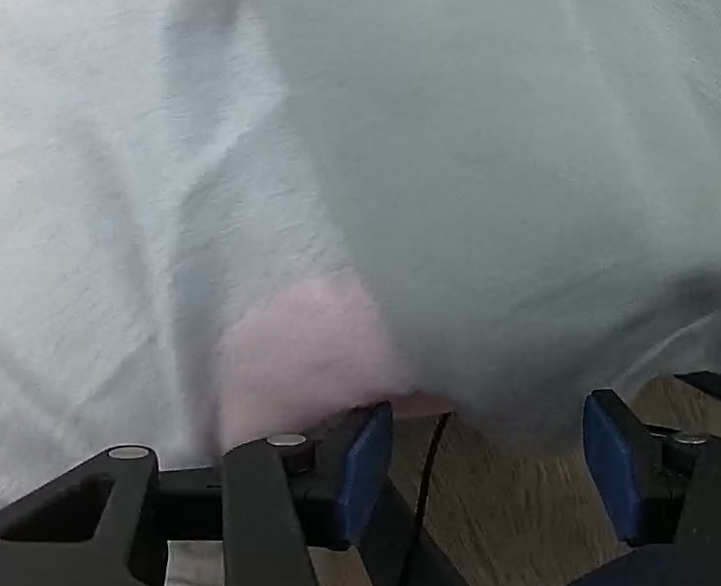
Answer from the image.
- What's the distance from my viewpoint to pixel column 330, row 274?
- 132 millimetres
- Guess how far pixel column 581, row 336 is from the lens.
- 139 millimetres
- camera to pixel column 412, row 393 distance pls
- 144 millimetres
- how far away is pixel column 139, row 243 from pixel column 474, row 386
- 70 millimetres
